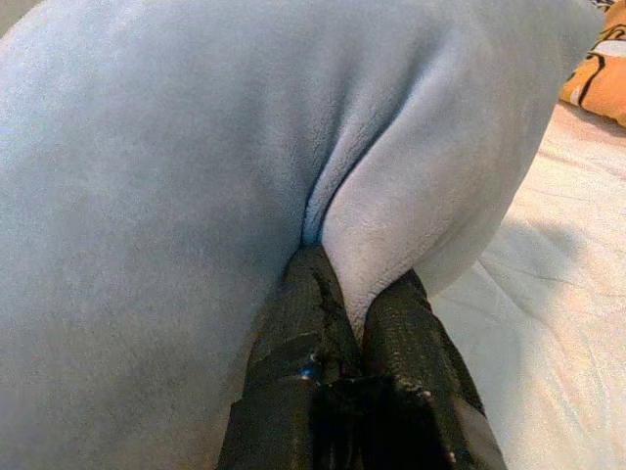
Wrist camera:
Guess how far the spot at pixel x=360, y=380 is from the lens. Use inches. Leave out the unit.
2.4
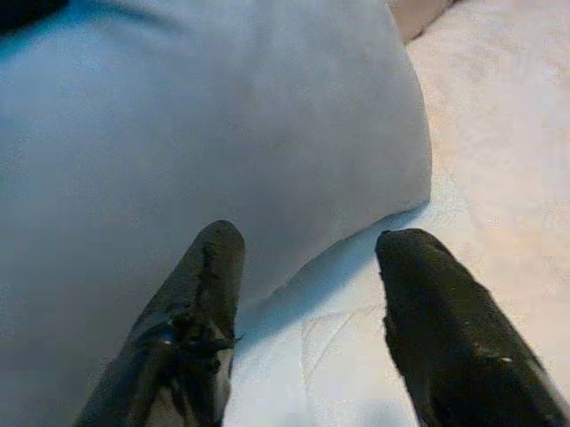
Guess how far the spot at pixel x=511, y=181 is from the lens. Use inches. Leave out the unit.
14.5
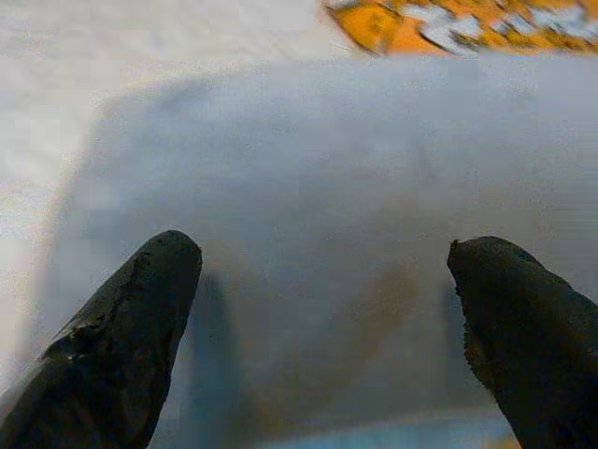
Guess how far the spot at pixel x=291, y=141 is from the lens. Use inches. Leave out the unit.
6.0
